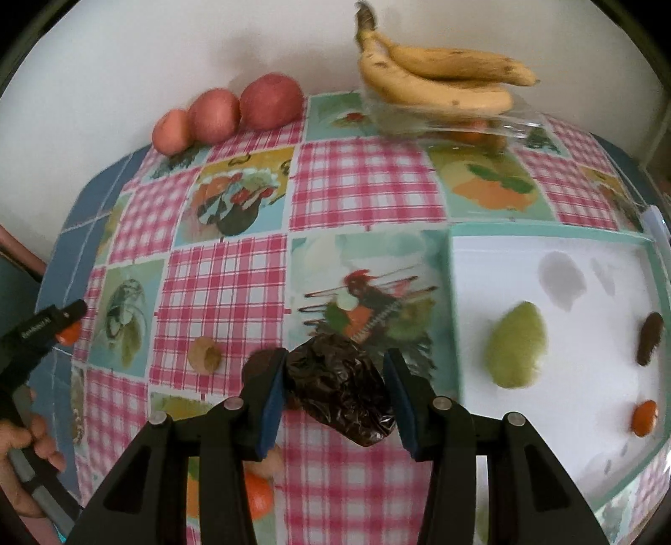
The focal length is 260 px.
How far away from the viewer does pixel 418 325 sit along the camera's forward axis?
6.32 inches

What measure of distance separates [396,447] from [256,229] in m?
0.19

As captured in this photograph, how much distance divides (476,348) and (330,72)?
37.6 cm

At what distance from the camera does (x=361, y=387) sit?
0.297 ft

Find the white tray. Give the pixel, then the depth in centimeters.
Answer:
[546,251], 16.1 centimeters

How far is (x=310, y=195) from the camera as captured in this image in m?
0.21

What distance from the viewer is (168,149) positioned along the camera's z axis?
11.01 inches

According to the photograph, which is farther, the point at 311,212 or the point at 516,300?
the point at 311,212

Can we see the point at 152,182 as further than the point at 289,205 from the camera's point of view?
Yes

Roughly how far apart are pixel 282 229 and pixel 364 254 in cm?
6.9

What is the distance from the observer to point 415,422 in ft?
0.20

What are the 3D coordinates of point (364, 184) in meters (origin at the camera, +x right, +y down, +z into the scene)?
(0.024, -0.075, 0.211)

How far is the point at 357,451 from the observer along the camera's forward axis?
130 mm

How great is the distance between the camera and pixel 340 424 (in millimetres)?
87

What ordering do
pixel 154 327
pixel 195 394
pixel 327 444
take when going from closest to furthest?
pixel 327 444
pixel 195 394
pixel 154 327

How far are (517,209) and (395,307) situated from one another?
5.66 inches

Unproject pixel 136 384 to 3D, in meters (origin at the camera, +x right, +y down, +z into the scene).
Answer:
(-0.176, 0.095, 0.163)

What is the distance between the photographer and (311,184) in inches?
8.65
